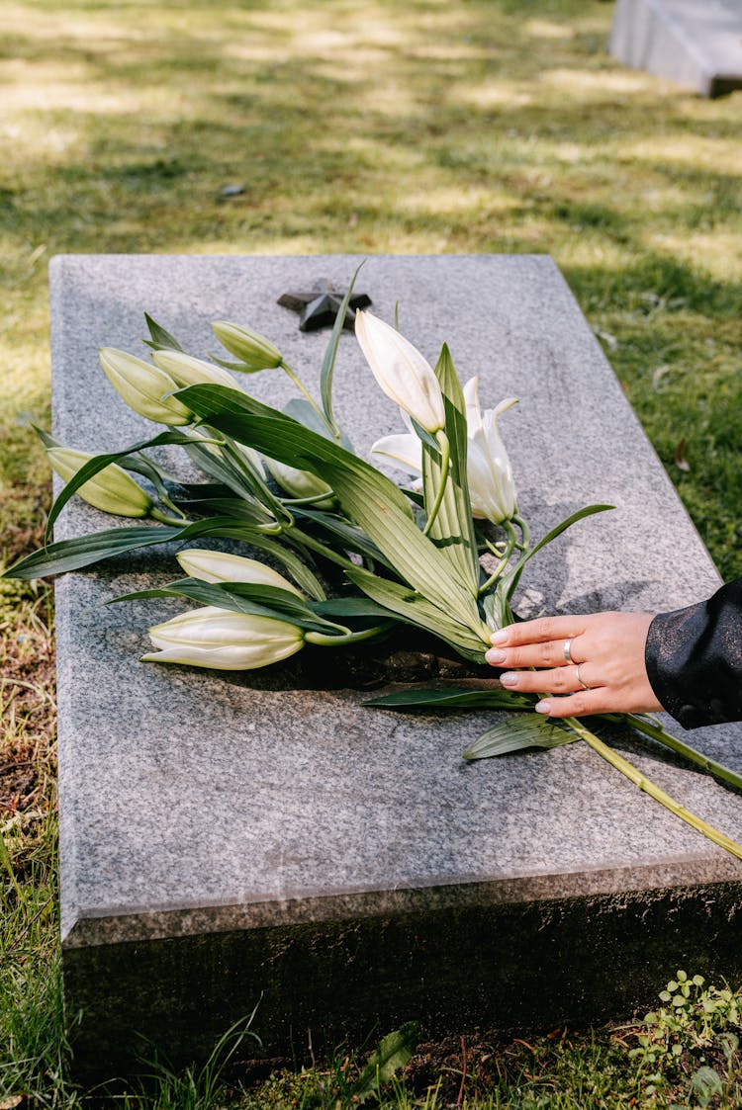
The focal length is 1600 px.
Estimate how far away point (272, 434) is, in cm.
112.2
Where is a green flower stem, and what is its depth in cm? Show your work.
Pixel: (443, 478)
Edges: (425, 535), (444, 432)
Apparent size = √((444 − 425)² + (535 − 432)²) = 105 px
Actual size ≈ 7.3 cm
Distance = focal length × actual size ÷ apparent size = 1600 × 7.3 ÷ 105 = 111.2 cm
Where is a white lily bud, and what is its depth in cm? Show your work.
Pixel: (224, 640)
Edges: (151, 640), (304, 640)
Apparent size = 304 − 151 = 153 px
Actual size ≈ 11.0 cm
Distance = focal length × actual size ÷ apparent size = 1600 × 11.0 ÷ 153 = 115.0 cm
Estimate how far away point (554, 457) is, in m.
1.516
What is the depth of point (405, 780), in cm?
115.2
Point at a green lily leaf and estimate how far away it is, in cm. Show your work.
Pixel: (347, 487)
Edges: (195, 385), (488, 632)
Apparent size = √((488 − 195)² + (632 − 385)²) = 383 px
Actual size ≈ 27.7 cm
Distance = focal length × actual size ÷ apparent size = 1600 × 27.7 ÷ 383 = 115.7 cm
